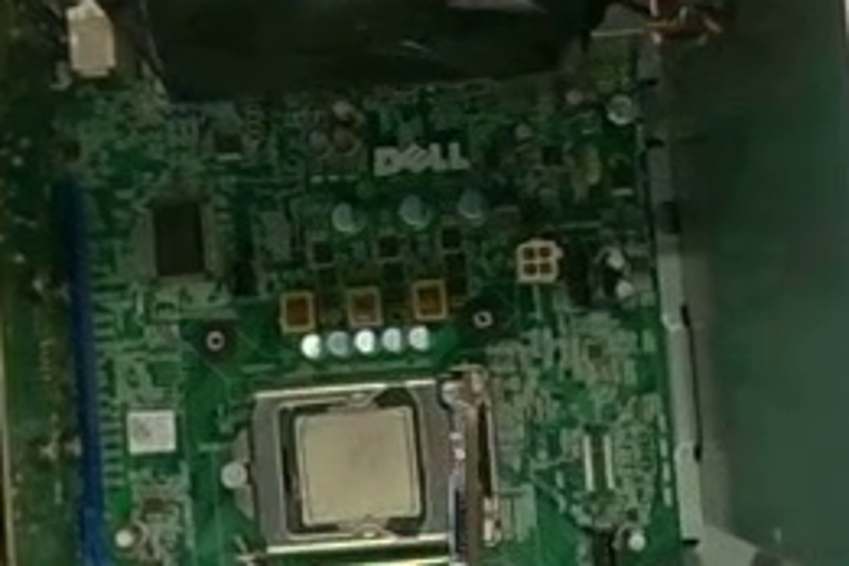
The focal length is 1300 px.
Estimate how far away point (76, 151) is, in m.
0.364
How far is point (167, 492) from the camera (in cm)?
35.8
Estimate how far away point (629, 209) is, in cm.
36.1
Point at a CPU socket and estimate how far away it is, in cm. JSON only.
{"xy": [349, 457], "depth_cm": 35.3}
